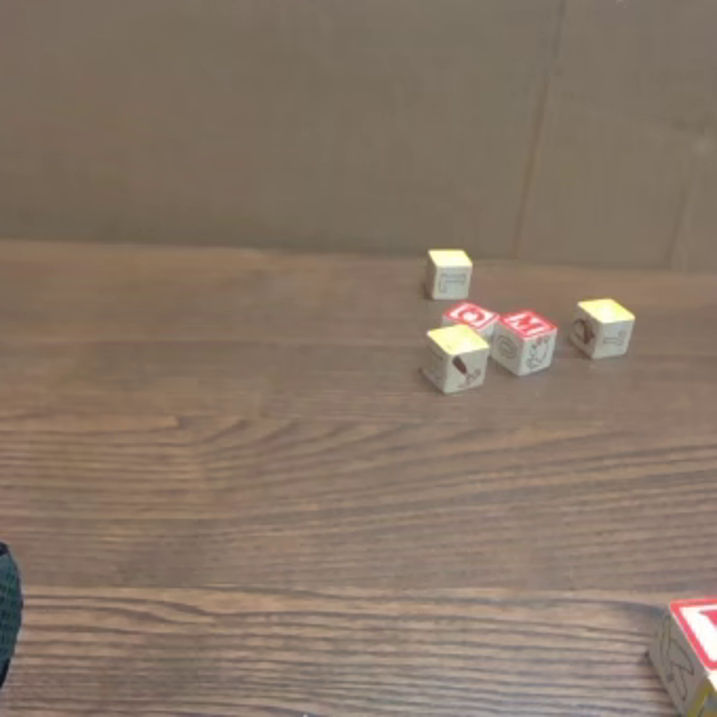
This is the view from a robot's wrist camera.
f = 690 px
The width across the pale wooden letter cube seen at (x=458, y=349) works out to 3.7 centimeters.
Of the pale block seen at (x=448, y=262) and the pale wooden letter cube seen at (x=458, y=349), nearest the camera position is the pale wooden letter cube.
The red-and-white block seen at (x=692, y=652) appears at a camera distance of 25.0 centimeters.
